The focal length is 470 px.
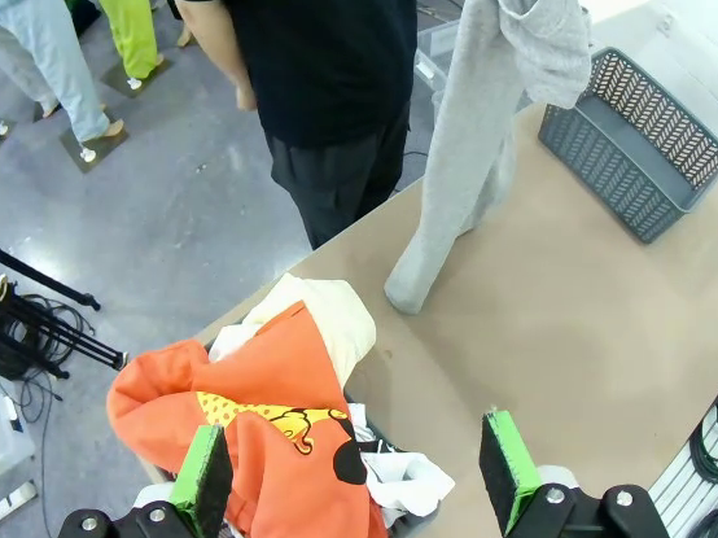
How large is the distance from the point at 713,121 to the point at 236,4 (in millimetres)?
1987

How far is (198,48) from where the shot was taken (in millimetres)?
2150

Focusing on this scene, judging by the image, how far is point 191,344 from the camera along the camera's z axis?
49.7 centimetres

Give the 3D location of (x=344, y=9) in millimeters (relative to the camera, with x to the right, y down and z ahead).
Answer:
(-20, -375, 606)

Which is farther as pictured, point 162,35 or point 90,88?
point 162,35

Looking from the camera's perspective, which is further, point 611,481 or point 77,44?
point 77,44

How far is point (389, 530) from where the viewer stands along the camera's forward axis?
0.454 m

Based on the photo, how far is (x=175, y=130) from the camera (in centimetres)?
192.4

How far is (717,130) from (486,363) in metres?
1.840

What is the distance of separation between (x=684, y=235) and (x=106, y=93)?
2.487 m

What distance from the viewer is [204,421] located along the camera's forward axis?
41.2 centimetres

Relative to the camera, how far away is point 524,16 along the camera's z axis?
24.4 cm

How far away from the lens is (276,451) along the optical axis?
388mm

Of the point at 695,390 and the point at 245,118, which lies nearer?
the point at 695,390

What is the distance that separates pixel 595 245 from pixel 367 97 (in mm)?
459

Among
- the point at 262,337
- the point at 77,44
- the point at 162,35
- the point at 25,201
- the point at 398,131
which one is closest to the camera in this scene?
the point at 262,337

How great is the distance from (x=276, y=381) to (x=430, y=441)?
0.241 meters

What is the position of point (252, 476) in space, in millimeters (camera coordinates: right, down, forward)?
(-99, 193, 399)

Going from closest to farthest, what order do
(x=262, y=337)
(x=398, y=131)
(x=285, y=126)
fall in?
(x=262, y=337) → (x=285, y=126) → (x=398, y=131)

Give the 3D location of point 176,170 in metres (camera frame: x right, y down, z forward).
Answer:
(-0.760, -0.415, 1.832)

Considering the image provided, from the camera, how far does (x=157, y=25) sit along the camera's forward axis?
228.4 cm

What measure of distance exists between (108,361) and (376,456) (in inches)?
50.87

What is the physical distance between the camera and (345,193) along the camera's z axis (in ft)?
3.329
